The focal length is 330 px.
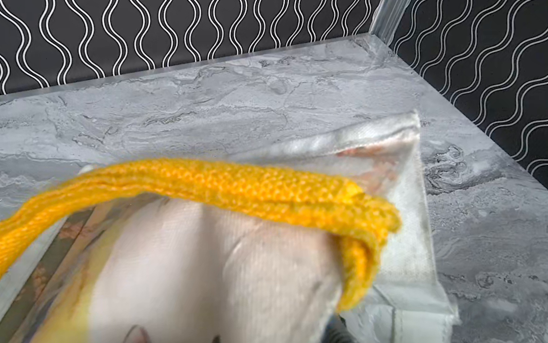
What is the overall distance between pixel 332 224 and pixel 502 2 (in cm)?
62.4

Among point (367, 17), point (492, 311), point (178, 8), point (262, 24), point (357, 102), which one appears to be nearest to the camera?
point (492, 311)

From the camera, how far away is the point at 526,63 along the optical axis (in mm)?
534

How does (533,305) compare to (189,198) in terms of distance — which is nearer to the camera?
(189,198)

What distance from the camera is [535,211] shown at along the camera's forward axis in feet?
1.541

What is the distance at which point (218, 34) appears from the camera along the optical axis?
556 mm

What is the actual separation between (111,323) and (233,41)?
538 mm

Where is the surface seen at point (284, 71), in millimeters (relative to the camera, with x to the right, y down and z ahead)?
(15, -160, 563)

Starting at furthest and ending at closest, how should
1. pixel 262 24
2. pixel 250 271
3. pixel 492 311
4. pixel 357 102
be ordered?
pixel 262 24
pixel 357 102
pixel 492 311
pixel 250 271

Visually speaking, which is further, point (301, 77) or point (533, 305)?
point (301, 77)

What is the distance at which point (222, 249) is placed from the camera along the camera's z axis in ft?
0.300

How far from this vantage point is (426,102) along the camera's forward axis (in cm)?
58.1

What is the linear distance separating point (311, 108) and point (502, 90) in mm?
317

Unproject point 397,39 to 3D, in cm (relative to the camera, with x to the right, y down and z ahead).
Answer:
(25.7, -26.4, 73.2)

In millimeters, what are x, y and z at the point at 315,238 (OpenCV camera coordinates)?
(10, 15, 83)

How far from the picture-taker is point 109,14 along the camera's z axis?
44.5 centimetres

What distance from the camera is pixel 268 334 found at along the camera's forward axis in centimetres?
7.3

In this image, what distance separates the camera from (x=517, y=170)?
513mm

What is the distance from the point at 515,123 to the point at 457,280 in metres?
0.316

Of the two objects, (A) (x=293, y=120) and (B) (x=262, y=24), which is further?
(B) (x=262, y=24)

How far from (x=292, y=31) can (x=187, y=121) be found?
0.300m

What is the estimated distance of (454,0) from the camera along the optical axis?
0.604 m

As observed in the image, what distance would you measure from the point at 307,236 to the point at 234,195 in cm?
2.2
